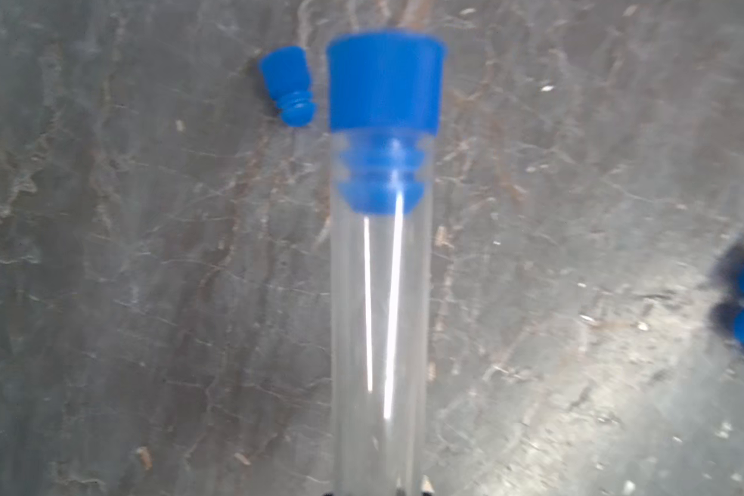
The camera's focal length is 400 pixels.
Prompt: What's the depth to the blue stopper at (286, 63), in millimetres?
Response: Looks like 132mm.

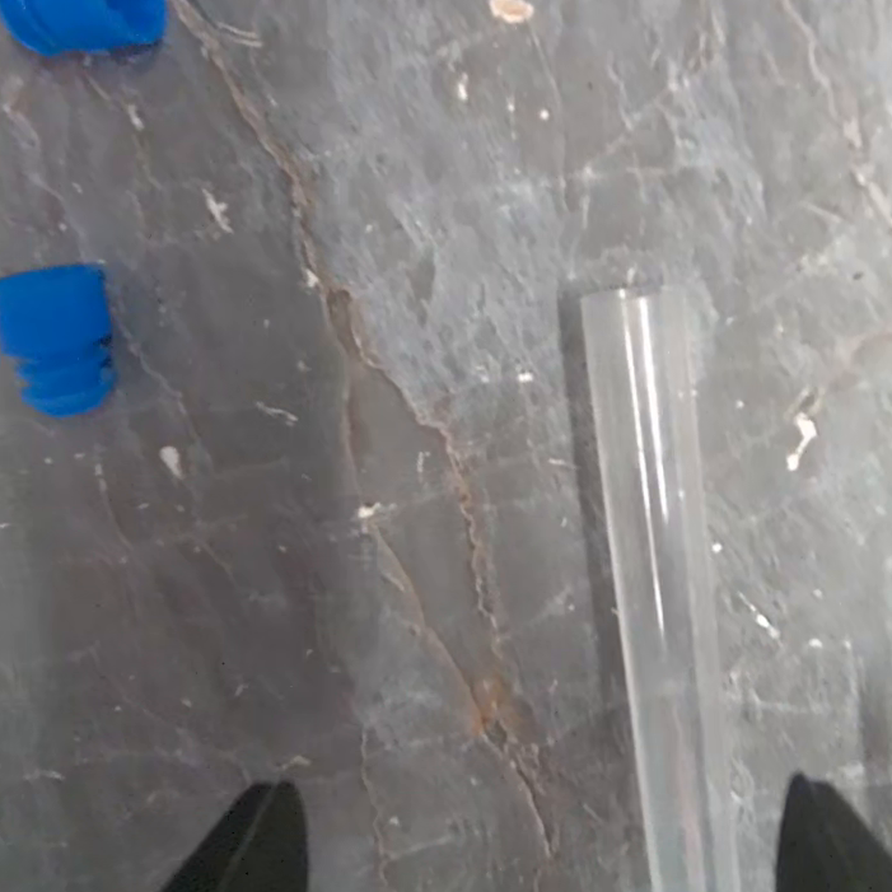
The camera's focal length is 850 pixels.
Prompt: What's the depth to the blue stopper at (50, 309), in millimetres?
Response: Looks like 129mm.

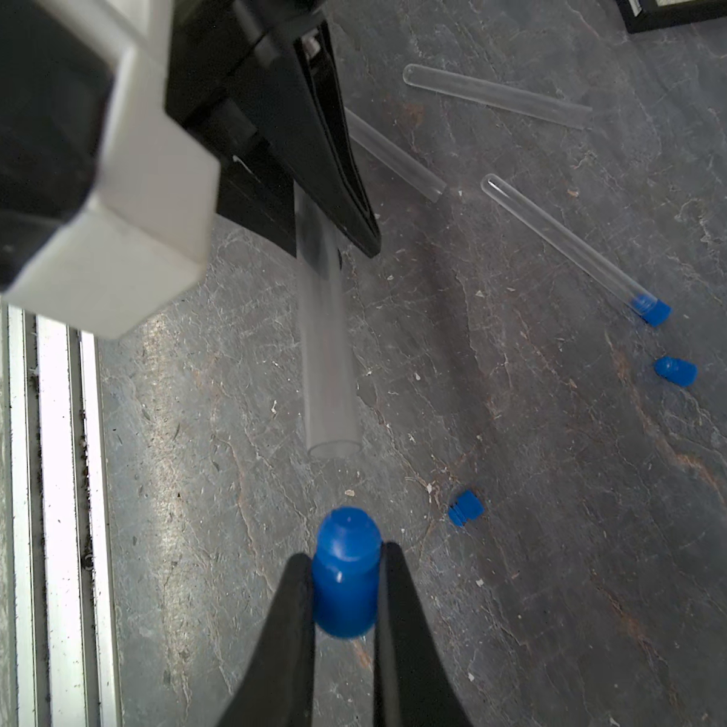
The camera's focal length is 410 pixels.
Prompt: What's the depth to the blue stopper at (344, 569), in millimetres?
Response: Looks like 87mm.

